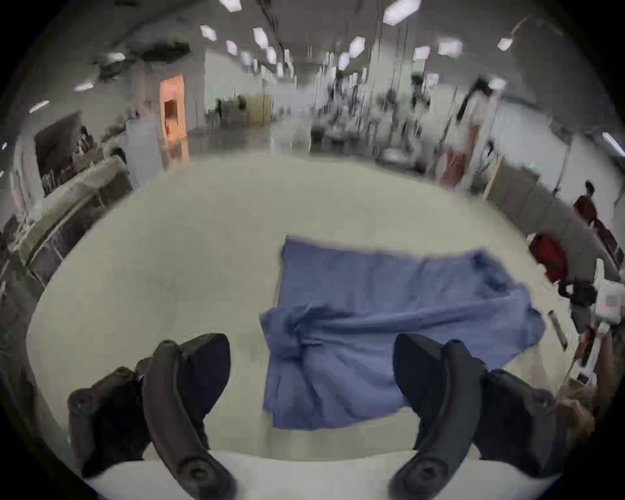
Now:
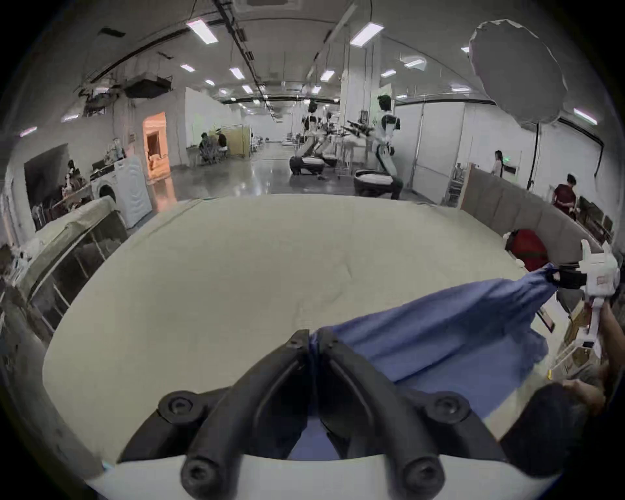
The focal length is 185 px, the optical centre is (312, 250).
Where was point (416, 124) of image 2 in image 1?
[447, 106]
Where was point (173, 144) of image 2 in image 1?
[190, 108]
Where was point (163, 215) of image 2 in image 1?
[171, 171]
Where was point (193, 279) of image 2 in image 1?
[188, 231]
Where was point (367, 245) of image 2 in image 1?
[391, 213]
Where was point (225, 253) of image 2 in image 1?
[228, 206]
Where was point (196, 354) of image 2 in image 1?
[174, 317]
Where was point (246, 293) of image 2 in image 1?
[244, 249]
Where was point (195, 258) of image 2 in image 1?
[194, 211]
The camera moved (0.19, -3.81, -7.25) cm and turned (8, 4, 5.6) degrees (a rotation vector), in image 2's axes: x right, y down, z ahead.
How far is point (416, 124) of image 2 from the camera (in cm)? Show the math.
Match in image 1: (447, 106)
Lens distortion: too large to triangulate
Depth by eye ≈ 263.6 cm
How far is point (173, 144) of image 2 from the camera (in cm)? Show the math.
Match in image 1: (190, 108)
Lens distortion: too large to triangulate
Depth by eye ≈ 457.0 cm
